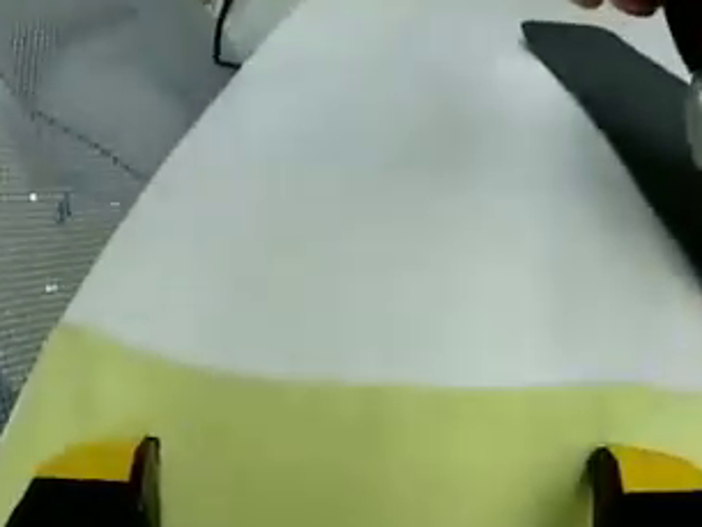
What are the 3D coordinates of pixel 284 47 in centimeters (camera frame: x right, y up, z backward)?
(-5.0, 15.8, -33.1)

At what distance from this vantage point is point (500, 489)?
116 millimetres

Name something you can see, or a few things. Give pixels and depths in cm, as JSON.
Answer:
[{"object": "yellow hem", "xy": [364, 433], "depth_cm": 13.2}]

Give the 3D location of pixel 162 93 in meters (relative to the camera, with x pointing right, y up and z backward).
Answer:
(-0.112, 0.098, -0.259)

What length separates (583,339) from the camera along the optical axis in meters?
0.144

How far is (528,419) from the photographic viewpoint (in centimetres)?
12.9

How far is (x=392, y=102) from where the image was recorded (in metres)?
0.258

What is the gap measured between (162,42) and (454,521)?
29.1 cm

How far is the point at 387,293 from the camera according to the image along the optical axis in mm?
166

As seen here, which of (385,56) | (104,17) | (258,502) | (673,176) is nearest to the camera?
(258,502)

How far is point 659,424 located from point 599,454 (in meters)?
0.026

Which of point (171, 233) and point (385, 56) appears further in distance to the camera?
point (385, 56)

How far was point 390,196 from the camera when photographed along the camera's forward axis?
0.661 ft

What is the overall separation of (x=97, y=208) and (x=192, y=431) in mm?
129

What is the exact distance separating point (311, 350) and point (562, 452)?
82mm

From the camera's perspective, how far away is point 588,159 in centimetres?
20.8

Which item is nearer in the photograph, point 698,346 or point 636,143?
point 698,346

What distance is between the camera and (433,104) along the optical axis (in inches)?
9.93
